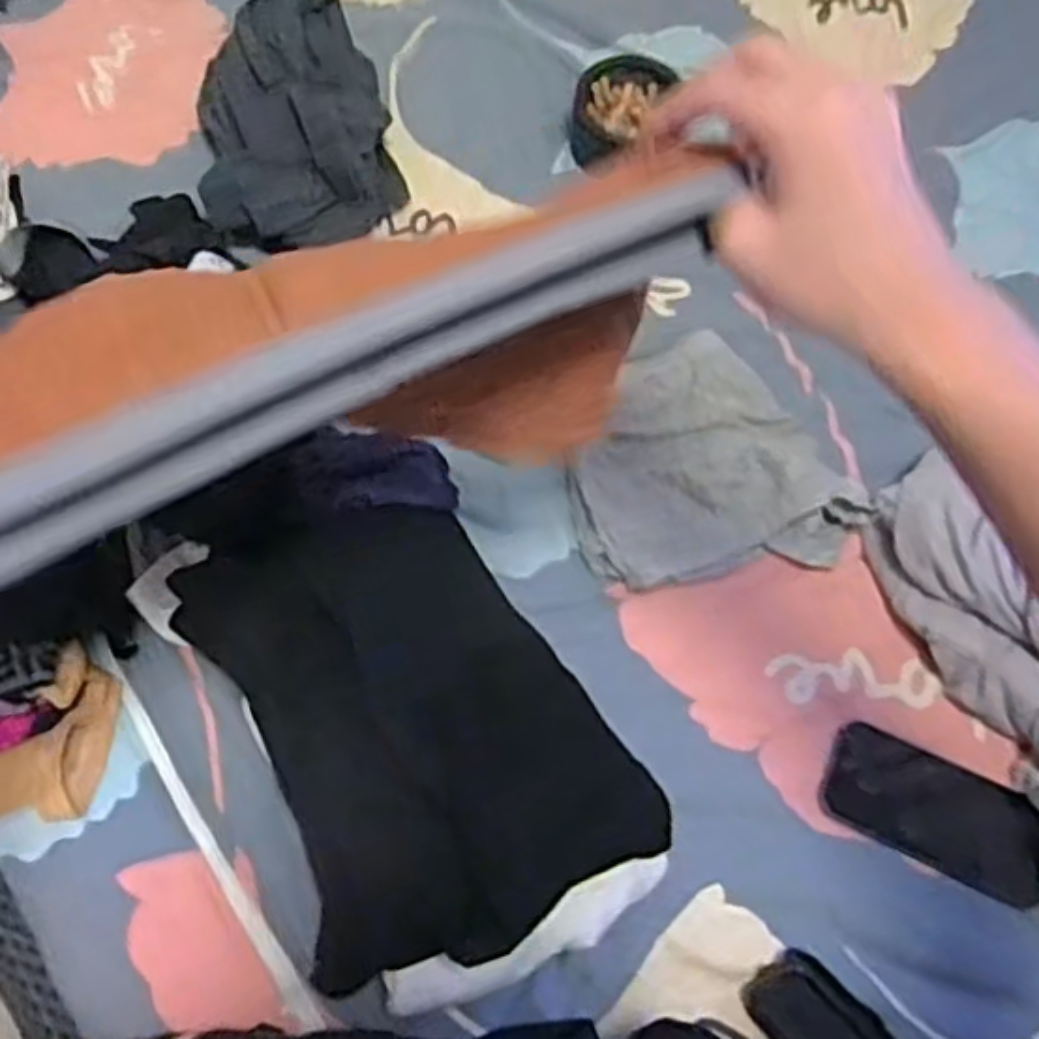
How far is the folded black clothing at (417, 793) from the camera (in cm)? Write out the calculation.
Opposite edges: (326, 521), (514, 984)
Real size ≈ 30.8 cm
Size in pixels = √((514 − 326)² + (984 − 521)²) = 500 px
Focal length ≈ 1050 px
Depth = focal length × real size / size in pixels = 1050 × 30.8 / 500 = 64.7 cm
